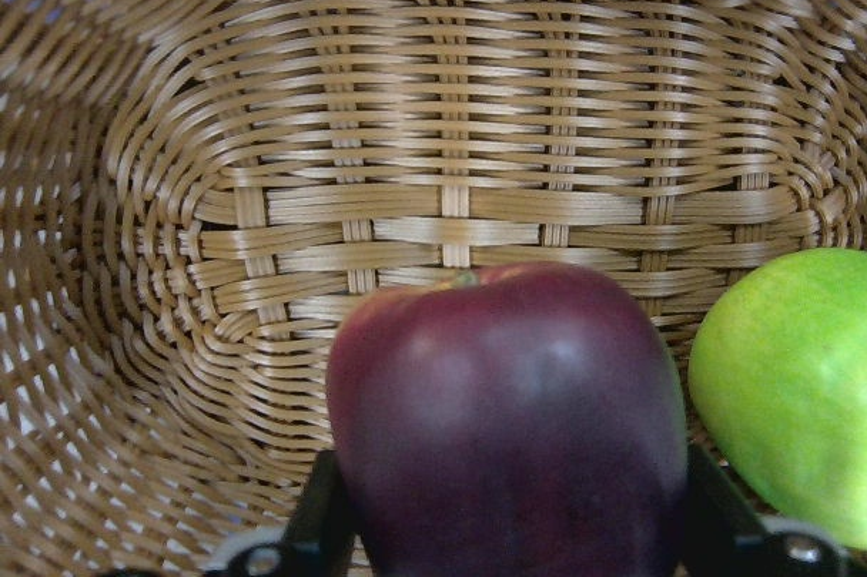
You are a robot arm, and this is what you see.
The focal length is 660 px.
how far left-right is the green apple @ (800, 371) relative to the hand
A: right by 7.9 cm
B: left by 7.9 cm

A

The green apple @ (800, 371): how far in front of the fingers, along the direction the hand points?
A: 1.9 cm
B: 3.9 cm
C: 0.9 cm

A

Up or down from the gripper's aim in the wrist cam: how far to the green apple @ (800, 371)?
A: up by 2.0 cm
B: down by 2.0 cm

A

